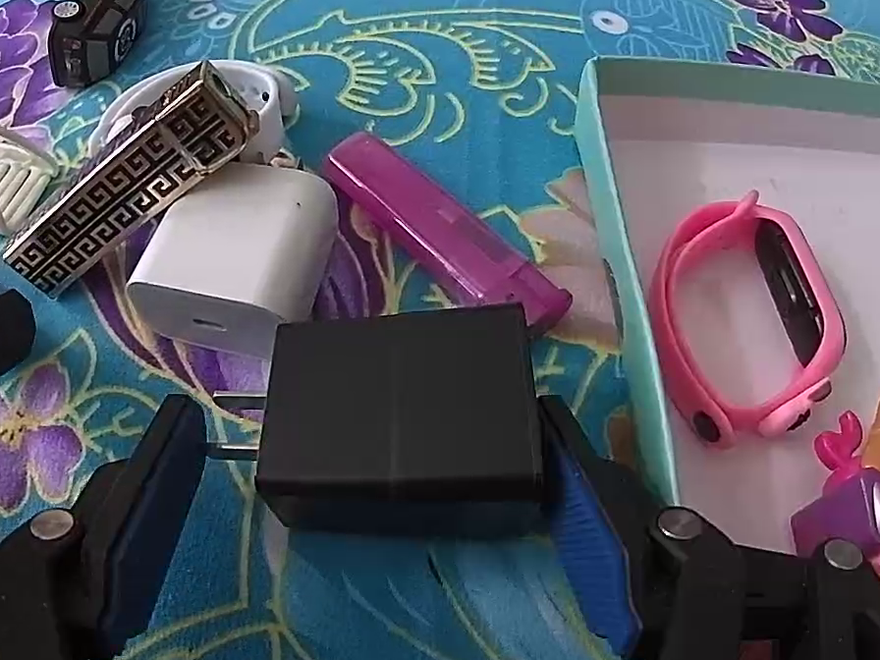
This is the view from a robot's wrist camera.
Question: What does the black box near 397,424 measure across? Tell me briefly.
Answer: Somewhere near 2.0 inches.

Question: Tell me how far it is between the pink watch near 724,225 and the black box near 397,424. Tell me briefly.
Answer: Looks like 3.9 inches.

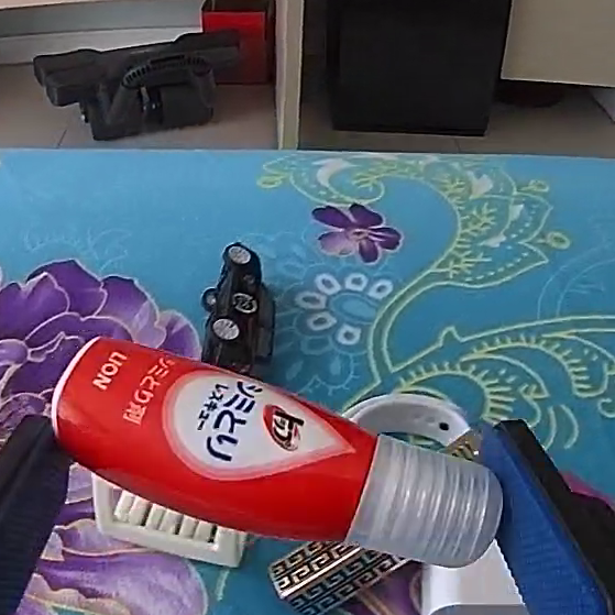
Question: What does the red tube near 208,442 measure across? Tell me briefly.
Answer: Somewhere near 0.9 inches.

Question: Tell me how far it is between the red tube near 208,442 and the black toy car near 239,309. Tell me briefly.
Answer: Looks like 6.7 inches.

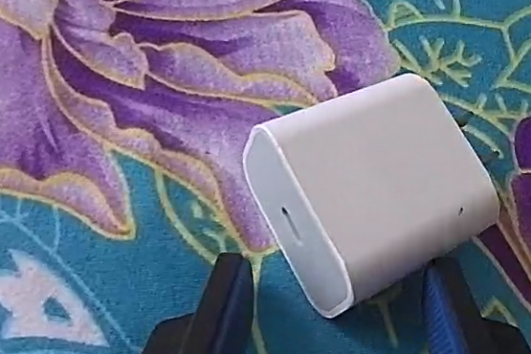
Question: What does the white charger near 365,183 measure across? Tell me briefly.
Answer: Somewhere near 1.9 inches.

